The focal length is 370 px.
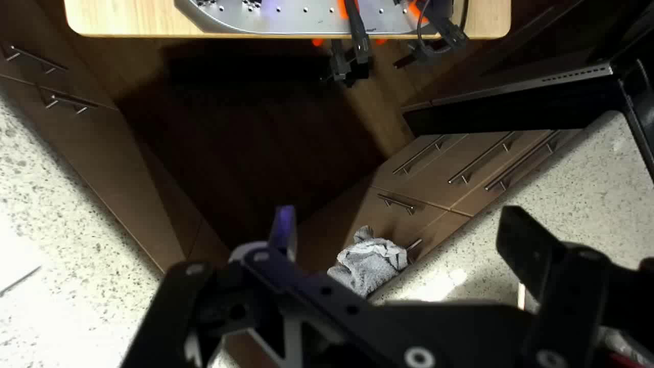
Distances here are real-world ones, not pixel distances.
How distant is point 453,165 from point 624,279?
93.0 cm

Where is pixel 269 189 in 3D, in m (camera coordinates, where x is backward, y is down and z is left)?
(-1.352, 0.017, 0.218)

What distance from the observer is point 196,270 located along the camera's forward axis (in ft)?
0.349

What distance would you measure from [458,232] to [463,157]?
16.87 inches

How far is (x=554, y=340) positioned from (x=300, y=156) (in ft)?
4.336

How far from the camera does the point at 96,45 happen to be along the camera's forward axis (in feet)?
3.863

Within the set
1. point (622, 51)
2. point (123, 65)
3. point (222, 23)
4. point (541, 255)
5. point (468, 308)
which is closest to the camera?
point (468, 308)

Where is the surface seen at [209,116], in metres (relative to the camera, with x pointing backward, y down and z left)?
(-1.280, -0.234, 0.409)

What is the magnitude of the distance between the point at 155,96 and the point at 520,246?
51.18 inches

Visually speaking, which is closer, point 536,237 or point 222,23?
point 536,237

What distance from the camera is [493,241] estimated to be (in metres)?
0.621

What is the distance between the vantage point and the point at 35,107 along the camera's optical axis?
571 mm

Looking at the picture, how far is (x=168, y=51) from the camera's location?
1234 millimetres

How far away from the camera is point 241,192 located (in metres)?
1.323

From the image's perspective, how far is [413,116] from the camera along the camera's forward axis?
1.408 meters

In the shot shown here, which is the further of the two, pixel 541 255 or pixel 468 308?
pixel 541 255

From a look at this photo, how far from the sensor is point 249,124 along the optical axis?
132.0 cm

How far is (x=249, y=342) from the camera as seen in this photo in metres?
0.752

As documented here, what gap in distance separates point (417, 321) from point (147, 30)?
561mm

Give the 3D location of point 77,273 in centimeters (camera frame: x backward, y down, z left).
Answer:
(-47.0, 11.2, 31.6)

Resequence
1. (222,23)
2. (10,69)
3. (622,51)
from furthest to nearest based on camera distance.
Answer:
(622,51), (10,69), (222,23)

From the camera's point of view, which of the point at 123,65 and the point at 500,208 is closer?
the point at 500,208

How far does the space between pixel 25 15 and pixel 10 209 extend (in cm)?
70.0
